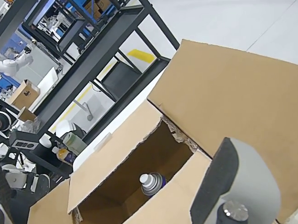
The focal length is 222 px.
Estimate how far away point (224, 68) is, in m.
0.272
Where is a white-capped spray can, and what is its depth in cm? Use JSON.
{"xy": [150, 182], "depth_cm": 33.7}
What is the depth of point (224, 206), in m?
0.074
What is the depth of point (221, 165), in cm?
9.0
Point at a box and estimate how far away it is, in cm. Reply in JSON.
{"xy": [268, 110], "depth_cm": 20.7}
